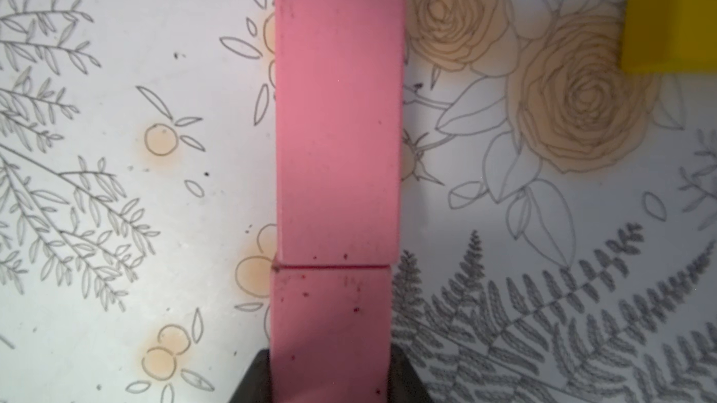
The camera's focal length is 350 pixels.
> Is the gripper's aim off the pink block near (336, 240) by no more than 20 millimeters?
no
